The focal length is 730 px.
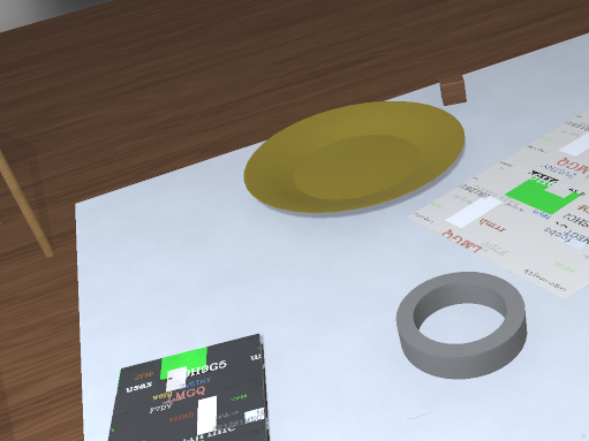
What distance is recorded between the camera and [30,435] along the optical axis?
5.369 feet

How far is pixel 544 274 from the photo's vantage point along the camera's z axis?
631 millimetres

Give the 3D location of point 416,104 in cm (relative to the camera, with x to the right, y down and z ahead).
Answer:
(15.7, -15.0, 93.3)

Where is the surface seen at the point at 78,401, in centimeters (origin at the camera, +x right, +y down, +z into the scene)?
(-48.1, 40.7, 169.2)

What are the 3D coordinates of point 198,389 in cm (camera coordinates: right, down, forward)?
(-7.7, 13.7, 60.1)

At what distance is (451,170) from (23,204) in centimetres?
166.6

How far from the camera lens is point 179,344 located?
0.678 meters

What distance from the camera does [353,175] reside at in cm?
85.6

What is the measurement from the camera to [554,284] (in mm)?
617

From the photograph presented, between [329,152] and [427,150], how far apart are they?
0.423 feet

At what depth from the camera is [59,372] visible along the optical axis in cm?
179.8

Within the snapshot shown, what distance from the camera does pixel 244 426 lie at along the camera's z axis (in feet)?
1.818

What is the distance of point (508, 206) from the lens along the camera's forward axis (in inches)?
28.84

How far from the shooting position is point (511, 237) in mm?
688

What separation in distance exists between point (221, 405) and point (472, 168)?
0.403 meters

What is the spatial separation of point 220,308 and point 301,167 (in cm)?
25.8
